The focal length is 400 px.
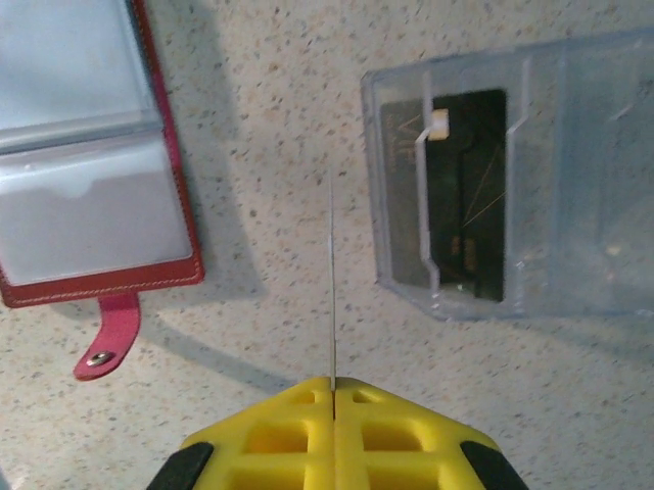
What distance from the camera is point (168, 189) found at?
186 mm

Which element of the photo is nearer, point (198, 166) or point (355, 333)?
point (198, 166)

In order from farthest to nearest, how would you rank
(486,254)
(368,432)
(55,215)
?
(55,215), (486,254), (368,432)

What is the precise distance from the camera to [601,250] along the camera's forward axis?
0.688 feet

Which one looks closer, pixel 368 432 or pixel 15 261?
pixel 368 432

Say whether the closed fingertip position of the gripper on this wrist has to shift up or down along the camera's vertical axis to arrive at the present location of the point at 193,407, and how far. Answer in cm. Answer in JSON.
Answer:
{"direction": "down", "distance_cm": 5.9}

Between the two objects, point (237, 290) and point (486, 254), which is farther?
point (237, 290)

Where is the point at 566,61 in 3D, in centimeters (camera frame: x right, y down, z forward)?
(10.9, -8.6, 18.1)

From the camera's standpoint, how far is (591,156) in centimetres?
19.4

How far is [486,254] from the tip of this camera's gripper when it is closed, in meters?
0.102

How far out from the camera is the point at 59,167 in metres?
0.181

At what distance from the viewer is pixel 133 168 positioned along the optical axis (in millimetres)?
183

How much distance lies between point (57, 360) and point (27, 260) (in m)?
0.064

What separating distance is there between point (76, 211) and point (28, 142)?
3.5 centimetres

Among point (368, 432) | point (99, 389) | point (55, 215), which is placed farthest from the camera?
point (99, 389)

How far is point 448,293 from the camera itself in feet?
0.606

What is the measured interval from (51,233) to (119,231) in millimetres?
33

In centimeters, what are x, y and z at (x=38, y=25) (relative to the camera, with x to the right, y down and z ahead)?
(-11.7, -9.1, 16.0)

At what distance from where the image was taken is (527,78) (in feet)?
0.598

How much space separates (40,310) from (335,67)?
19.8 centimetres

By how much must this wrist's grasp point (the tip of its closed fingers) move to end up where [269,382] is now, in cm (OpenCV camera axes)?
(-3.5, 4.2, 13.7)

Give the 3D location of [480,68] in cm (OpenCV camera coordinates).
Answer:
(6.9, -8.2, 18.0)

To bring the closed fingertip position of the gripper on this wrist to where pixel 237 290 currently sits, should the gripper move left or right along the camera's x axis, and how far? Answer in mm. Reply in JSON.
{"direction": "left", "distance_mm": 49}

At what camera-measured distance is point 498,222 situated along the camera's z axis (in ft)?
0.518

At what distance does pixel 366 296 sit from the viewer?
8.45 inches

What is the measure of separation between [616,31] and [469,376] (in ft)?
0.611

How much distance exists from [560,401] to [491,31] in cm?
21.1
